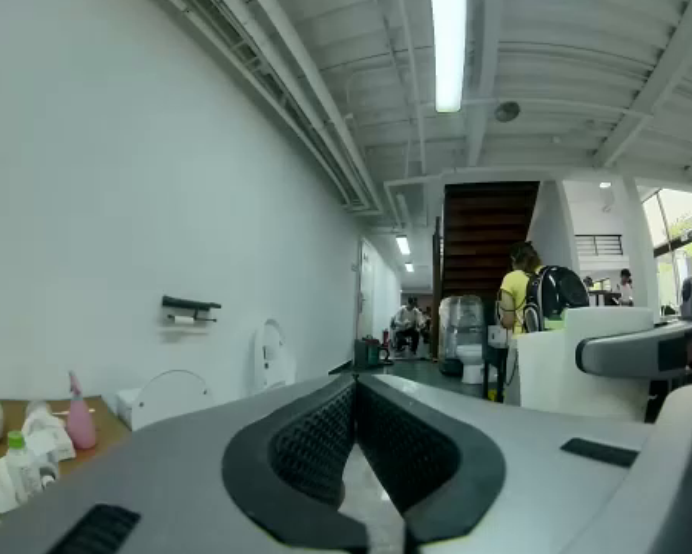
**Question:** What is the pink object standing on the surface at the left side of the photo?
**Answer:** It is a pink spray bottle.

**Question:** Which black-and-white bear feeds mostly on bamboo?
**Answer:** The giant panda

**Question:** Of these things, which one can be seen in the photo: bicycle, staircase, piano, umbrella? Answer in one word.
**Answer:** Staircase

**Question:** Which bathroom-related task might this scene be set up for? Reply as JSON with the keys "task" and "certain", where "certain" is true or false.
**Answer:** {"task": "putting a paper roll on or taking it off the wall holder", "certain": false}

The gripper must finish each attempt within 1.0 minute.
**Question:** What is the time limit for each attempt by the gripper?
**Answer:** 1.0 minute

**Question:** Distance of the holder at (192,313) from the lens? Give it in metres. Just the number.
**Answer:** 1.11

